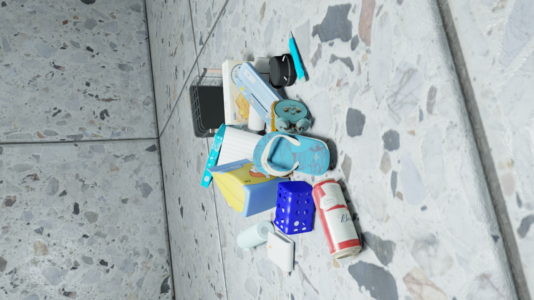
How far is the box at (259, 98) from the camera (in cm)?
111.6
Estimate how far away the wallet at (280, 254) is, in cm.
113.8
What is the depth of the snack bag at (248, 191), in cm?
112.6
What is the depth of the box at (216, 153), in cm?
134.7
